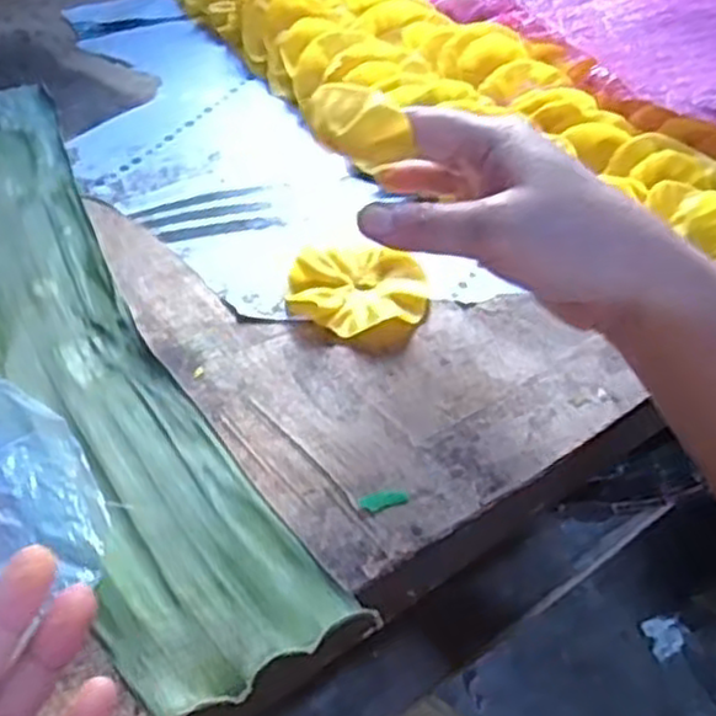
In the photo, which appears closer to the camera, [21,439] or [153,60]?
[21,439]

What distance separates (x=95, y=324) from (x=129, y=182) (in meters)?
0.117

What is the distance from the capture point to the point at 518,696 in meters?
1.055

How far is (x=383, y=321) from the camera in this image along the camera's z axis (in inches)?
16.59

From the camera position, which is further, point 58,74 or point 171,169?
point 58,74

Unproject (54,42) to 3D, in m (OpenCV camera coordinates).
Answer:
(-0.212, -0.220, 0.600)

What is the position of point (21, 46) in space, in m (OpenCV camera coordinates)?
(-0.234, -0.217, 0.598)

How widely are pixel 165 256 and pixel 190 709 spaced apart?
9.54 inches

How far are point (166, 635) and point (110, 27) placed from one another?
0.467 meters

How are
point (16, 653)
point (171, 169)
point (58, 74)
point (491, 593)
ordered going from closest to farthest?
point (16, 653), point (171, 169), point (58, 74), point (491, 593)

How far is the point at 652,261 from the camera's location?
1.012 feet

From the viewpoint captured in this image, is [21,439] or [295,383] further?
[295,383]

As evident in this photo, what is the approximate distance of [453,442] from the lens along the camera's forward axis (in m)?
0.381

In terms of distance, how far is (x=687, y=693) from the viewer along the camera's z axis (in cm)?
105.6

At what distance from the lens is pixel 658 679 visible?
1.068 metres

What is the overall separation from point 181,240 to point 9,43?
0.252m

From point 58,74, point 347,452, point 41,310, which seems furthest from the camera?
point 58,74

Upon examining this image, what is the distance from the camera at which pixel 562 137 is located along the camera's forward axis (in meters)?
0.482

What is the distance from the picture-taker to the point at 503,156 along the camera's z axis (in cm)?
32.6

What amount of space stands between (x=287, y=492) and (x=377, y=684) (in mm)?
296

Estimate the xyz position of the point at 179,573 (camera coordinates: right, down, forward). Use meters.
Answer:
(-0.069, 0.083, 0.331)

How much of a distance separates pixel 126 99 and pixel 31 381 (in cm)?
24.2

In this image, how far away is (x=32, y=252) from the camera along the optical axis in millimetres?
454
